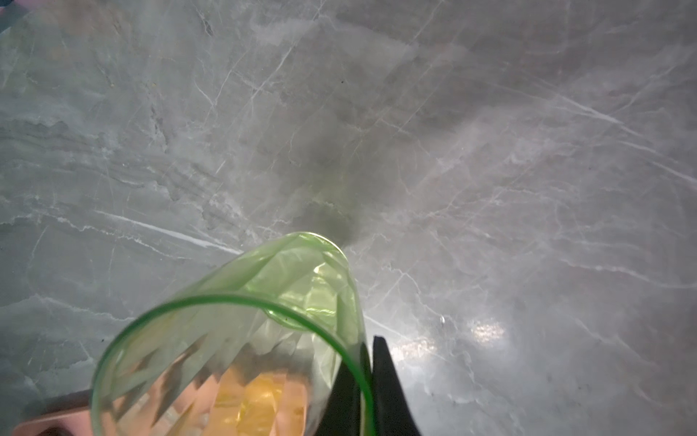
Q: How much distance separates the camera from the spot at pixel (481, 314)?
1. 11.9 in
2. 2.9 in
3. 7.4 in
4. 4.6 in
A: 3
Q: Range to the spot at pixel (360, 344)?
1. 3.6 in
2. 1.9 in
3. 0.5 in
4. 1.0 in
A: 1
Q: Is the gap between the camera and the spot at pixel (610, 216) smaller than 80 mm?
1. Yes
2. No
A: 2
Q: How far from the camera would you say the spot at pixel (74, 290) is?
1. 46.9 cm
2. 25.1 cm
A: 2
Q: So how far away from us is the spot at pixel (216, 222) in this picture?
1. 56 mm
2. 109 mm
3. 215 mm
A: 3
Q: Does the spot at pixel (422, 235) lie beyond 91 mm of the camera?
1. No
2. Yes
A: 2
